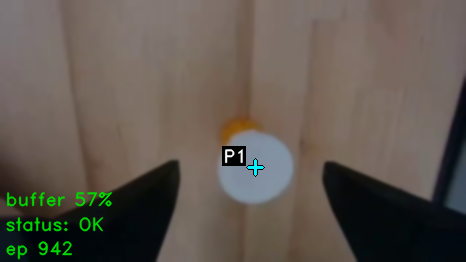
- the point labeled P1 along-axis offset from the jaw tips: 29 mm
